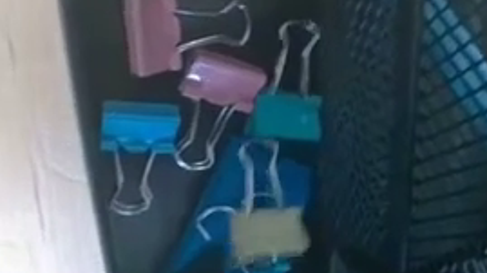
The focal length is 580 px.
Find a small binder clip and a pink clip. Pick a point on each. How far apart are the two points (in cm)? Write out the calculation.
Small binder clip: pixel (286, 112), depth ≈ 11.8 cm
Pink clip: pixel (221, 82), depth ≈ 11.4 cm
Gap across the image ≈ 1.4 cm
Depth gap = 11.8 - 11.4 = 0.4 cm
Distance = sqrt(gap across the image^2 + depth gap^2) = sqrt(1.4^2 + 0.4^2) = 1.5 cm
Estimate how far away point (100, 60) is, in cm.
11.0
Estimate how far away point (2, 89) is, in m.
0.108
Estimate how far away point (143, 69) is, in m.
0.110
